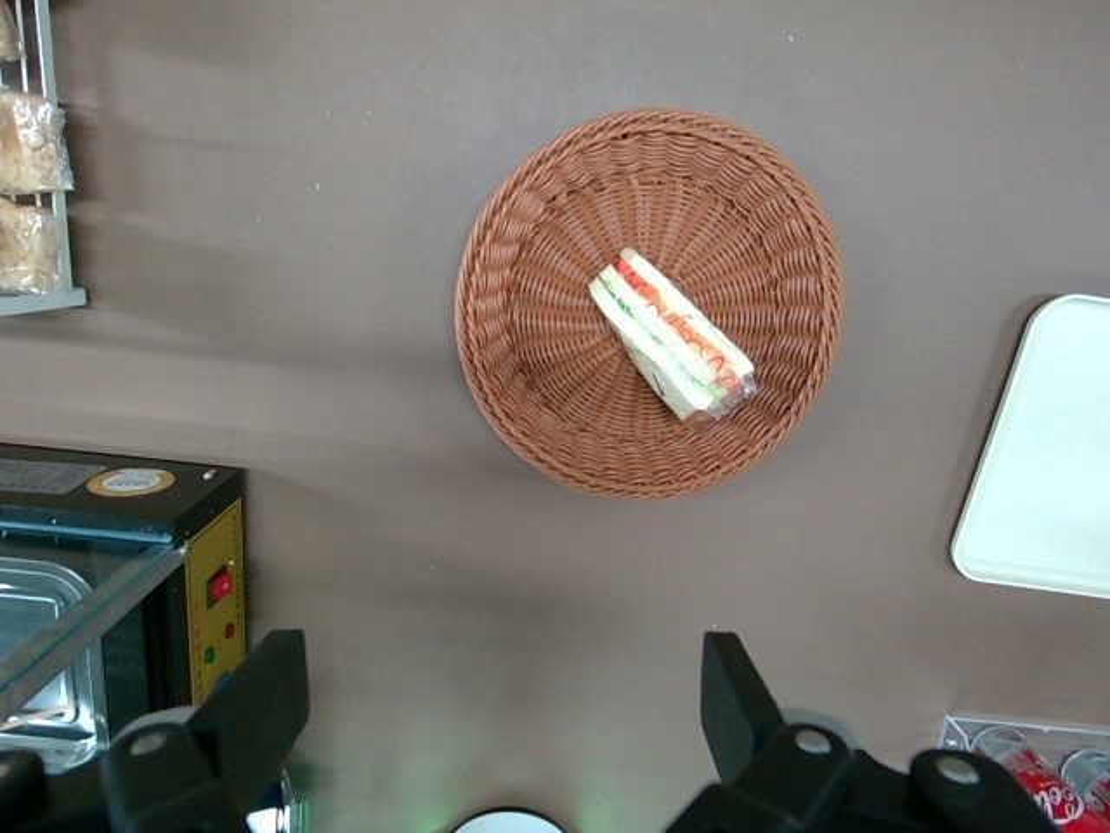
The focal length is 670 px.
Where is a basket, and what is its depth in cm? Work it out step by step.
Location: (680, 186)
Opposite edges: (625, 497), (671, 109)
Size in the image = sqrt((671 - 625)^2 + (497 - 109)^2) = 391 px
Physical size ≈ 29.0 cm
Depth = focal length * physical size / size in the image = 670 * 29.0 / 391 = 49.7 cm
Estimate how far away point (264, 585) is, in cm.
63.1
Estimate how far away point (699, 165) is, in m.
0.51
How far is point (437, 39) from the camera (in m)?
0.50
